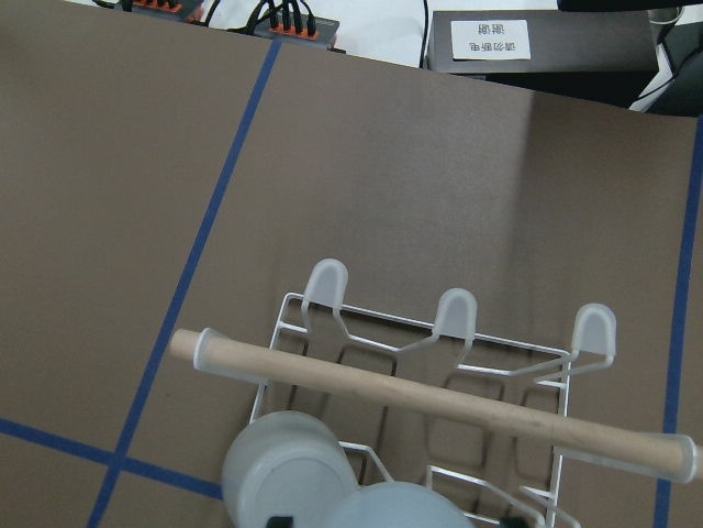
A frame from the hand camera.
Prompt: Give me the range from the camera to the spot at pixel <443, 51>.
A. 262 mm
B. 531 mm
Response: B.

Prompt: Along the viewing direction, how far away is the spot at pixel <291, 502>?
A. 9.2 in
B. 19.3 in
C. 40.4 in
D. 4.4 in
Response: A.

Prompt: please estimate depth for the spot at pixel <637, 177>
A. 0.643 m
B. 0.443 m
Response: B.

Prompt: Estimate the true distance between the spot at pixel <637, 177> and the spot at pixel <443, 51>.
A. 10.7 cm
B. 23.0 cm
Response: B.

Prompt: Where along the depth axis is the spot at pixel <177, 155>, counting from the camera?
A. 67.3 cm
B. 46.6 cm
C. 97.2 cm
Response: B.

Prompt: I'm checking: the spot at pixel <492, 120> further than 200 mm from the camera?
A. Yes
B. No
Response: A.

